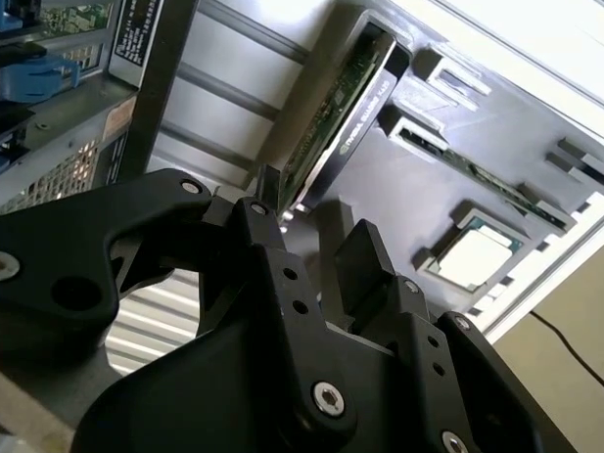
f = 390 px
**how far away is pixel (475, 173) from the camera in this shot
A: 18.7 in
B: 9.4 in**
B

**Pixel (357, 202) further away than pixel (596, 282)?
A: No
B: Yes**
A

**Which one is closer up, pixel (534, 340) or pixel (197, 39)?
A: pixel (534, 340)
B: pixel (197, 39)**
B

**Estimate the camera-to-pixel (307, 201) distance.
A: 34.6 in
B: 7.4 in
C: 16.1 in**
B

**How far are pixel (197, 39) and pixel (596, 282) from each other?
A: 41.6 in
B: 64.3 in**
B

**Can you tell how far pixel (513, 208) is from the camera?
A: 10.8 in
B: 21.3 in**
A

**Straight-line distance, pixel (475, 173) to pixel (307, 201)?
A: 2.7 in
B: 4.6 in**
B

